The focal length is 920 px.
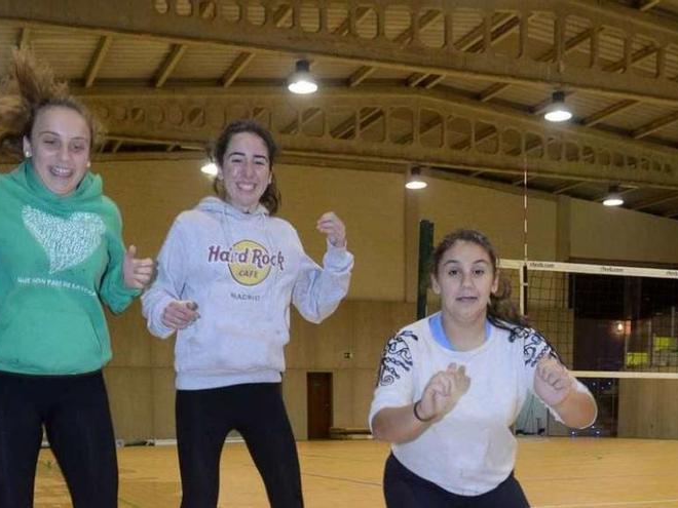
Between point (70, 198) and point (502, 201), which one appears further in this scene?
point (502, 201)

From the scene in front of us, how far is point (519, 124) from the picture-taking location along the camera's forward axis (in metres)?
23.4

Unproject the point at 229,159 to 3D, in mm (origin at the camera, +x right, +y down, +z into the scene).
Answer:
(-471, -407, 3961)

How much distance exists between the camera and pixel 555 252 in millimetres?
29172

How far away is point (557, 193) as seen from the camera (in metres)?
29.6

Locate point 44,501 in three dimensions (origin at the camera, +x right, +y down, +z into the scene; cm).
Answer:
(-321, 270, 1002)

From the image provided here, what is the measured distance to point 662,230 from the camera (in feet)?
102

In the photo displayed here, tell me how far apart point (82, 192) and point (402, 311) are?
79.3 feet

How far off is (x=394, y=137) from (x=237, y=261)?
22.5 metres

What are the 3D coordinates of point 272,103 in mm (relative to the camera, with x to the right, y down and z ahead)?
(-1537, -3503, 21344)

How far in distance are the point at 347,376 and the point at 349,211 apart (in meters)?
4.87

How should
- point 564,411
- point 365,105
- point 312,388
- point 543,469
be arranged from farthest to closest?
1. point 312,388
2. point 365,105
3. point 543,469
4. point 564,411

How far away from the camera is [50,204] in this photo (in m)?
3.44

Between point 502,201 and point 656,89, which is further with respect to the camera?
point 502,201

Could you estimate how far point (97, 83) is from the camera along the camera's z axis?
1952 cm

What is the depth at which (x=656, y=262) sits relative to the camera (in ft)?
102

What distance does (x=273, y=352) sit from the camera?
3859 millimetres

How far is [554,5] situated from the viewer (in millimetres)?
16484

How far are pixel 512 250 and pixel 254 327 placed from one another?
25.3 m

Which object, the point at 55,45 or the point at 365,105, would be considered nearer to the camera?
the point at 55,45

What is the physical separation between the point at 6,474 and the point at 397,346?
58.8 inches

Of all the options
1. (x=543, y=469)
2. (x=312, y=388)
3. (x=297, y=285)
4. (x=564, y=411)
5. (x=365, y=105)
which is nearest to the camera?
(x=564, y=411)

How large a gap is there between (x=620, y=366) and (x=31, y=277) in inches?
1085
